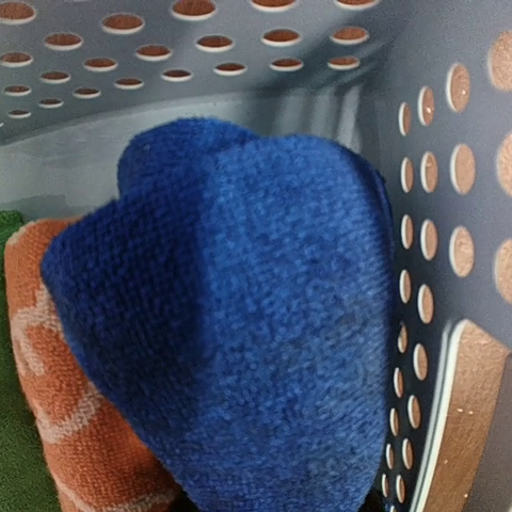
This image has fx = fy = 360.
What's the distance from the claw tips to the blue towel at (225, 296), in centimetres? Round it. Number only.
6

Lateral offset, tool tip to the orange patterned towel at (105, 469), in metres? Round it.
0.03 left

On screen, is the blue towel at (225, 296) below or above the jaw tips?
above

